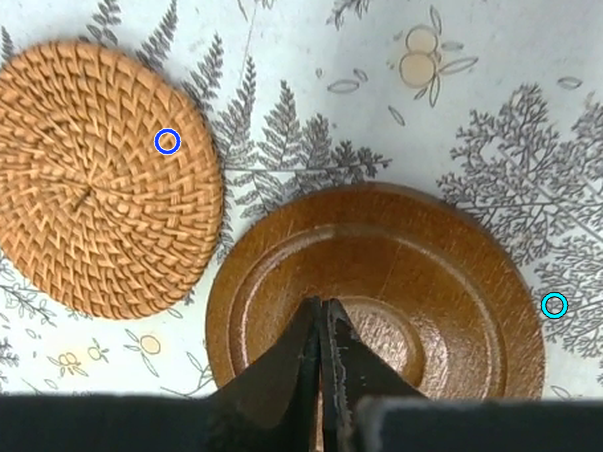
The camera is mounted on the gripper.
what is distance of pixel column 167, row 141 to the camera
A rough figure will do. 0.17 metres
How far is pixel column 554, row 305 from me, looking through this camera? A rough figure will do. 0.15 metres
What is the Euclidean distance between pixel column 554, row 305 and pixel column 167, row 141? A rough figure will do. 0.13 metres
